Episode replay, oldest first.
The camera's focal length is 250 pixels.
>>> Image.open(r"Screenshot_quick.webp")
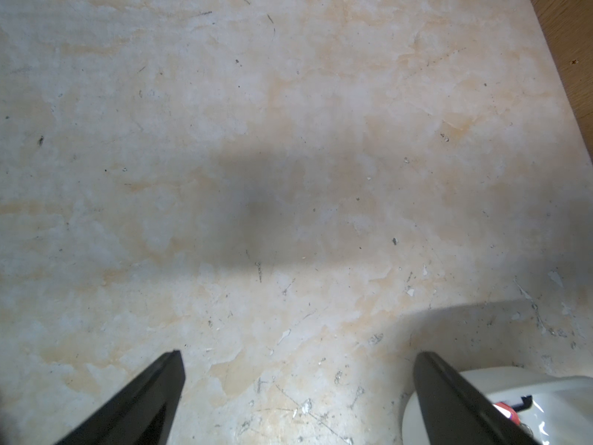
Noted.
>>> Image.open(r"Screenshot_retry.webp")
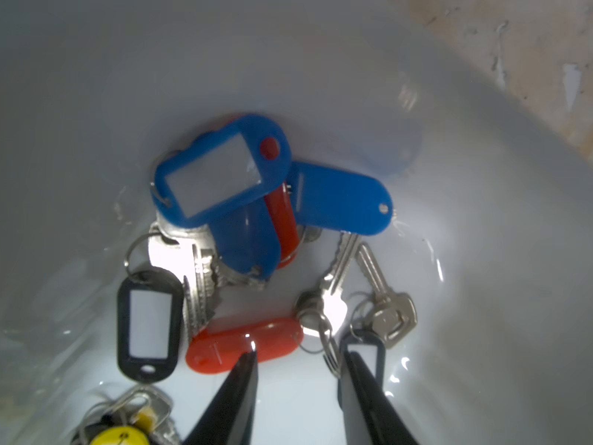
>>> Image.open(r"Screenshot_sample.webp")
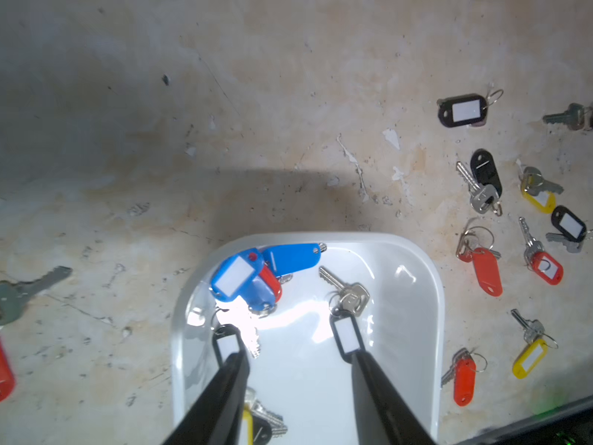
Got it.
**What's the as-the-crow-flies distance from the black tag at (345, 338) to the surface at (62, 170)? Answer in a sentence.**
It's about 9.3 in.

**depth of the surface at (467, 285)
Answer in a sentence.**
I'd estimate 9.3 in.

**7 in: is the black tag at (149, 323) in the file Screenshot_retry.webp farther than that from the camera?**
No

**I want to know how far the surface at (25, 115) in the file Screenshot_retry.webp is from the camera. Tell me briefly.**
About 3.1 in from the camera.

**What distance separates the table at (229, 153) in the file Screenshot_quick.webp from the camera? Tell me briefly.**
Looks like 9.3 in.

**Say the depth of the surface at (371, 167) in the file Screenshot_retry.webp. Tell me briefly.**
About 4.1 in from the camera.

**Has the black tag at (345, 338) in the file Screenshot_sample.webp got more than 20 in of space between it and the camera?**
No

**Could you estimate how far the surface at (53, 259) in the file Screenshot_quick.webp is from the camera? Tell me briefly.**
Maybe 8.1 in.

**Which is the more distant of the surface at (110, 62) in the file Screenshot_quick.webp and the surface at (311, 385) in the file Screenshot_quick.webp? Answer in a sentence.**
The surface at (110, 62) in the file Screenshot_quick.webp is farther.

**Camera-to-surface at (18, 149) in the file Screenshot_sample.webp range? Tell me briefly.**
Roughly 6.5 in from the viewpoint.

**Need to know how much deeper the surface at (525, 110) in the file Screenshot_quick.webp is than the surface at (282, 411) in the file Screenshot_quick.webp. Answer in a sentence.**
I'd say 3.1 in.

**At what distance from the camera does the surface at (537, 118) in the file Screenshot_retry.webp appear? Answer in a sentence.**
The surface at (537, 118) in the file Screenshot_retry.webp sits about 4.5 in away.

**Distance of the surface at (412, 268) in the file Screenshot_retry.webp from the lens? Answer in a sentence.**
The camera is 4.7 in from the surface at (412, 268) in the file Screenshot_retry.webp.

